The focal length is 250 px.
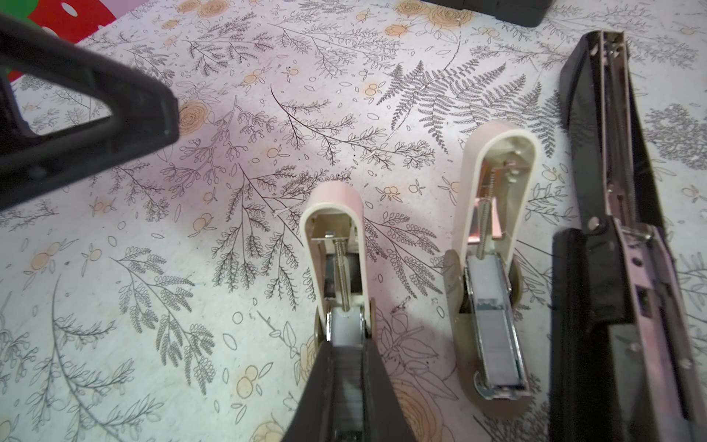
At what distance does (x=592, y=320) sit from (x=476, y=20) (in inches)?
9.82

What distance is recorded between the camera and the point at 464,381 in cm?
11.1

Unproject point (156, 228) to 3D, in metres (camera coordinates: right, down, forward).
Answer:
(-0.134, 0.009, 0.172)

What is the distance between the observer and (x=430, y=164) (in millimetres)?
169

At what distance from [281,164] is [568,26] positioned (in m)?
0.270

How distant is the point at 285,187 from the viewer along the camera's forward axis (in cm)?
17.4

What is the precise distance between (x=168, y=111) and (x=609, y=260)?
173 millimetres

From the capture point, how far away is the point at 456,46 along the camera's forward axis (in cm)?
22.0

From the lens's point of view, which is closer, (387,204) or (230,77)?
(387,204)

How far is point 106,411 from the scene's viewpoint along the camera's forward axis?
0.415ft

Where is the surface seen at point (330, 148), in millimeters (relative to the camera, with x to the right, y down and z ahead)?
(-14, -46, 185)

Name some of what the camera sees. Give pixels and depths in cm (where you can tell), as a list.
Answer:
- grey staple strip (347, 386): 8.5 cm
- open white stapler (336, 245)

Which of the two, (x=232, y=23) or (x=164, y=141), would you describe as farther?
(x=232, y=23)

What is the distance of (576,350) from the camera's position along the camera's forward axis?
107 millimetres

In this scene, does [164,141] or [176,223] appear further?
[176,223]

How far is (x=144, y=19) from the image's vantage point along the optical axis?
12.43 inches

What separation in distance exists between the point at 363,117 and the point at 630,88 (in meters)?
0.159

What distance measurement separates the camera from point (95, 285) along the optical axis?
0.520ft
